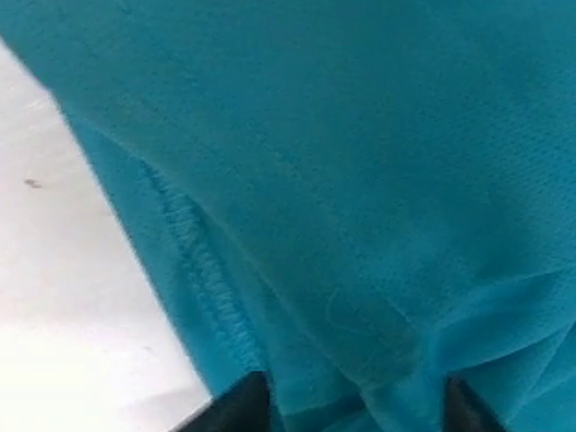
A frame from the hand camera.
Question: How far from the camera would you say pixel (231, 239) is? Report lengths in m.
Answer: 0.137

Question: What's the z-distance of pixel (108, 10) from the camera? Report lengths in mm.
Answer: 117

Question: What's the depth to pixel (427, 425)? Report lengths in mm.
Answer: 158

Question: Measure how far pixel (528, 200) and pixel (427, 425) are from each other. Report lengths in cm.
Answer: 6.0

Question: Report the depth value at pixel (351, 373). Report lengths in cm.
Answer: 14.7

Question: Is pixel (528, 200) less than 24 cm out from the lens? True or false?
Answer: True.

